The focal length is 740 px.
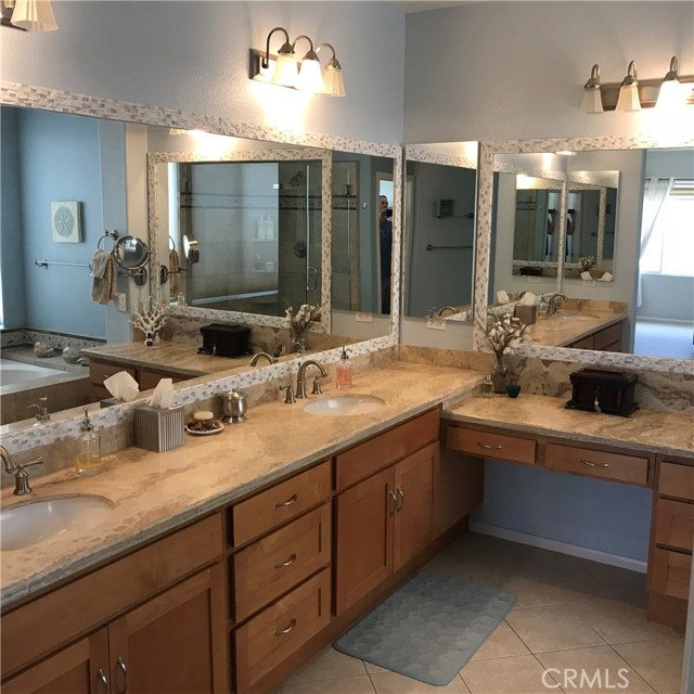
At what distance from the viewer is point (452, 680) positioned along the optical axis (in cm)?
268

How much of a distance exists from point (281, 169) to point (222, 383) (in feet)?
3.01

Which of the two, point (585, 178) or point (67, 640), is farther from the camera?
point (585, 178)

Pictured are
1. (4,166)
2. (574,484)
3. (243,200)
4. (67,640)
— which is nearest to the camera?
(67,640)

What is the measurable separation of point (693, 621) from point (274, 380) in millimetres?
2349

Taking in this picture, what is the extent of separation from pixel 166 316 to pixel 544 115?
198 centimetres

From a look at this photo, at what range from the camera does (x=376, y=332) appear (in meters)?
3.76

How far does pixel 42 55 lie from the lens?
206cm

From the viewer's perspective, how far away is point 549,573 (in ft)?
11.4

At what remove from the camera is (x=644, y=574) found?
346cm

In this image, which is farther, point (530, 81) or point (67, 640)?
point (530, 81)

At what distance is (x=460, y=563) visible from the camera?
11.7 feet

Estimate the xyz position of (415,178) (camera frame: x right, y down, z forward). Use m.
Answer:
(0.35, -0.86, 3.78)

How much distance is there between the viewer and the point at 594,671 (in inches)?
108

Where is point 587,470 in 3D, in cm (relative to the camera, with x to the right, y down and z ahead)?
(96, 49, 298)

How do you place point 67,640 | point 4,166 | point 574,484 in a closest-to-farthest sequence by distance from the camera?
point 67,640 → point 4,166 → point 574,484

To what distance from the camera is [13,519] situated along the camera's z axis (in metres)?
1.92

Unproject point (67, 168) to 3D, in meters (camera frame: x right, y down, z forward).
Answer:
(-0.82, -0.53, 2.19)

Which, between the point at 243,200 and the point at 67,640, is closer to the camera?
the point at 67,640

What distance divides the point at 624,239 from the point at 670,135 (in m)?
0.46

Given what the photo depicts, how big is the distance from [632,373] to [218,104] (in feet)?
6.84

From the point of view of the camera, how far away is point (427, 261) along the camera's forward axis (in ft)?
12.5

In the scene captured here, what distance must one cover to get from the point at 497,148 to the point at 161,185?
1735mm
